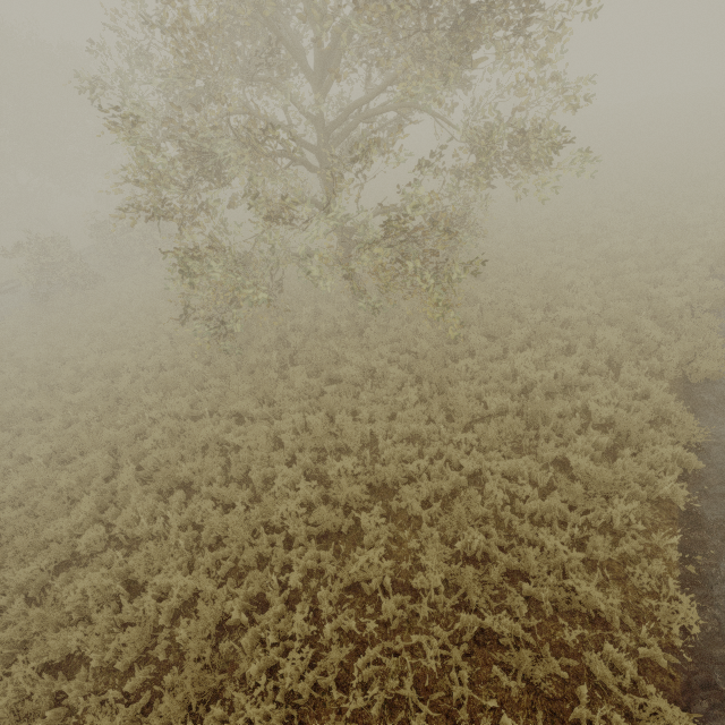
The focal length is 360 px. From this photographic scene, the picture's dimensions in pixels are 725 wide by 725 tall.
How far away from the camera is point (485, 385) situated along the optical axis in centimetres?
874

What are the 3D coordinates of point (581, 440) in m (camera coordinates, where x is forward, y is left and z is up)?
(7.20, -4.36, -1.54)

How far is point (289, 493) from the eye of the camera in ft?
23.9

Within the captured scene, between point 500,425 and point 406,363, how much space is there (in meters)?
3.49

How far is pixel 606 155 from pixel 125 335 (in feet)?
92.6

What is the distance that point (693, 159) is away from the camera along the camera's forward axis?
19203 millimetres

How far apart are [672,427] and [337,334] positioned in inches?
348

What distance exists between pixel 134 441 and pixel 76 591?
380 centimetres

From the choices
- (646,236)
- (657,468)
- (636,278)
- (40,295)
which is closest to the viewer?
(657,468)

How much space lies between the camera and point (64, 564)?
7117 millimetres

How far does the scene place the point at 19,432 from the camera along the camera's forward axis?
10539mm

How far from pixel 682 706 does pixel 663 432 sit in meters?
4.45

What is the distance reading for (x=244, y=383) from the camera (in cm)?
1016

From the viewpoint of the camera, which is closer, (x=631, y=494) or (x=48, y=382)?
(x=631, y=494)

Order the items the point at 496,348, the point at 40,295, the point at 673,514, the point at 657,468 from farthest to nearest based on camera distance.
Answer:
the point at 40,295
the point at 496,348
the point at 657,468
the point at 673,514

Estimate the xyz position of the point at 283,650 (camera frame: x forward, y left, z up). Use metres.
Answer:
(5.45, 1.18, -4.33)

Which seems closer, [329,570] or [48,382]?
[329,570]

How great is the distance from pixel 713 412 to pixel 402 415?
21.2 feet

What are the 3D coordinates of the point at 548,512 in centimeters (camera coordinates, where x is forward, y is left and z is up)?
(642, -330, -266)

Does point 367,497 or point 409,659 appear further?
point 367,497

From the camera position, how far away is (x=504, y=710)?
452cm

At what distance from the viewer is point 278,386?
9.81 meters

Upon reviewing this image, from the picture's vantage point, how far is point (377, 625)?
525 centimetres
